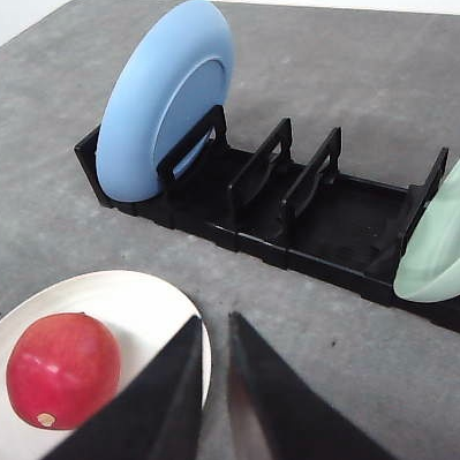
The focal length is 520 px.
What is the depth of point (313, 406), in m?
0.08
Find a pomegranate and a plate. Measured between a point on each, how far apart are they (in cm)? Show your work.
Pomegranate: at (63, 359), depth ≈ 34.8 cm
Plate: at (176, 75), depth ≈ 41.9 cm
Offset in the image plane ≈ 21.8 cm
Depth offset = 41.9 - 34.8 = 7.1 cm
Total distance = sqrt(offset in the image plane^2 + depth offset^2) = sqrt(21.8^2 + 7.1^2) = 22.9 cm
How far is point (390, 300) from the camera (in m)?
0.40
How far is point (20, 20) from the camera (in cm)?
123.2
